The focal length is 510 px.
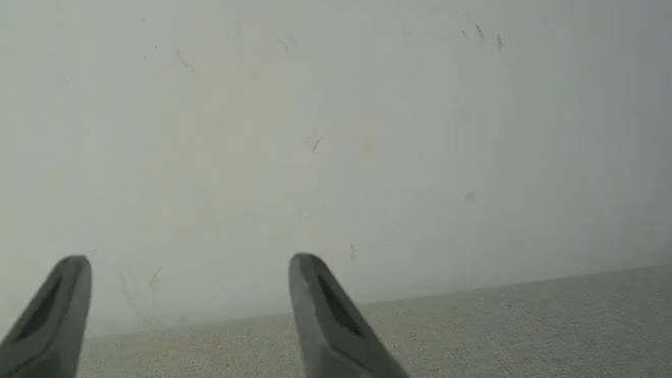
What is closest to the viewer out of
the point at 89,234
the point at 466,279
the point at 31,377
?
the point at 31,377

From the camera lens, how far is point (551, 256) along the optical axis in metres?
0.62

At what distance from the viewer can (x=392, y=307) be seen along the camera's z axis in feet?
1.46

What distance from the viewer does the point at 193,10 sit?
1.510ft

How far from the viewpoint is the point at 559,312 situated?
417 millimetres

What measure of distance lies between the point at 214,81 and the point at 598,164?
40.1 centimetres

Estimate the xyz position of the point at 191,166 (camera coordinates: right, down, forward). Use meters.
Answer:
(-0.150, -0.023, 0.516)

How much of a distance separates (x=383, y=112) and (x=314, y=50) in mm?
93

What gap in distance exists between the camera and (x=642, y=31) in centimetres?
54.6

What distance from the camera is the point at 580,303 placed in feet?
1.40

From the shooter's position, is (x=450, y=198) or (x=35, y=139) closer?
(x=35, y=139)

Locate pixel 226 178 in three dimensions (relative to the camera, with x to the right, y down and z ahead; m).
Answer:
(-0.115, -0.011, 0.527)

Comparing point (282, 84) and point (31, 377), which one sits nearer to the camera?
point (31, 377)

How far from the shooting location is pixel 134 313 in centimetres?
56.9

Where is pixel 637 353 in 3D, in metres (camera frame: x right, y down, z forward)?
(0.183, 0.103, 0.360)

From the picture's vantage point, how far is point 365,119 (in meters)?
0.53

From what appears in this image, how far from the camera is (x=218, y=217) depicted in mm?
542

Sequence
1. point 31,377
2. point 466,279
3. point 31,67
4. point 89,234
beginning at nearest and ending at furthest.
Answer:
point 31,377
point 31,67
point 89,234
point 466,279

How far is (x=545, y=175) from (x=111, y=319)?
0.51 metres

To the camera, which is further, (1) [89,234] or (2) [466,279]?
(2) [466,279]

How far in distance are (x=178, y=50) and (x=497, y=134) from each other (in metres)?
0.33

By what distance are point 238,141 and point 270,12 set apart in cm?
12.8

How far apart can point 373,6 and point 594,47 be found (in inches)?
8.43
